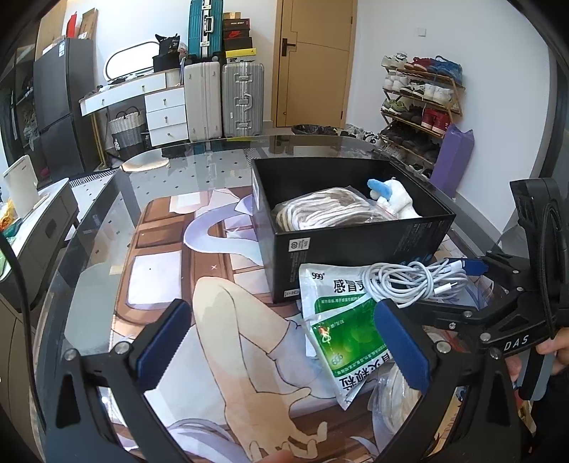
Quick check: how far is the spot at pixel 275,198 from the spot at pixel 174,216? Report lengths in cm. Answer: 13.1
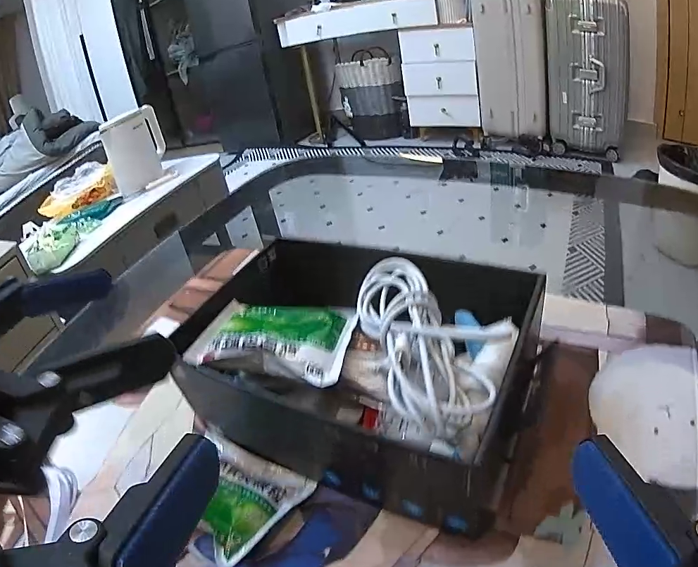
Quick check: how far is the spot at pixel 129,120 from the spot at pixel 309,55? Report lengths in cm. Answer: 149.2
